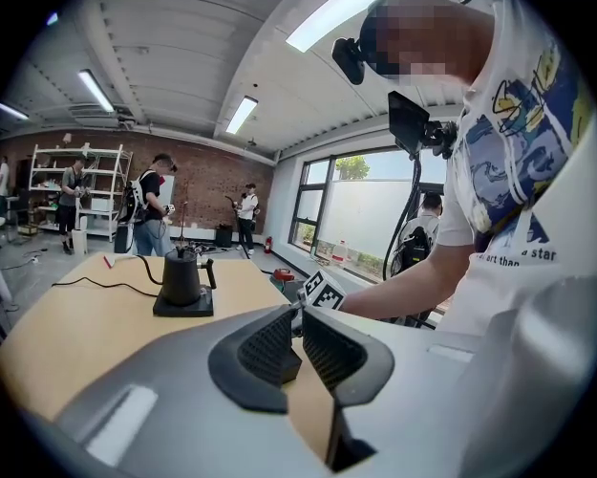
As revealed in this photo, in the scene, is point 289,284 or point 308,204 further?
point 308,204

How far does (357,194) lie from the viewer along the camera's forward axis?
7.812 ft

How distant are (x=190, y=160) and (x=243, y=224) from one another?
210.8cm

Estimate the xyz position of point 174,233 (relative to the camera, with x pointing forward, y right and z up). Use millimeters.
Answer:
(2919, -3081, 122)

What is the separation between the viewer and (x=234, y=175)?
3508 mm

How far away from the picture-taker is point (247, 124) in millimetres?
2474

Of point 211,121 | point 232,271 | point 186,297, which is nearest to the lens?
point 186,297

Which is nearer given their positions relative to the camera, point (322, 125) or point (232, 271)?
point (232, 271)

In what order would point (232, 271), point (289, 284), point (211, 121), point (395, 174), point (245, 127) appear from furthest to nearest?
point (245, 127)
point (211, 121)
point (395, 174)
point (289, 284)
point (232, 271)

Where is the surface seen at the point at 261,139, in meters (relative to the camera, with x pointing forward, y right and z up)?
(3.107, -0.929, 2.501)

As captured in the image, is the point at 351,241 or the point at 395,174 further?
the point at 351,241

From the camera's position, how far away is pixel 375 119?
1.625 meters

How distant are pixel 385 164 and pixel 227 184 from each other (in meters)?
3.638

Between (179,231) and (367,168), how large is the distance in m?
4.388

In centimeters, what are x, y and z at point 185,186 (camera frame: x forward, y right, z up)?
(286.1, -274.6, 126.6)

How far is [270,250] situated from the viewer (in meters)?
3.935

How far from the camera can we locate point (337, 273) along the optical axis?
2.248 meters

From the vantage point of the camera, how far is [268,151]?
3.805 meters

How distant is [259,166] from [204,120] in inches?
74.09

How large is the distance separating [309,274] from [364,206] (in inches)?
64.13

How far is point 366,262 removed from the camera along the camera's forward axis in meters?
2.194

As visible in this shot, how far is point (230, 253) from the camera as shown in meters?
3.107

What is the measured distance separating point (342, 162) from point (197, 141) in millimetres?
3355
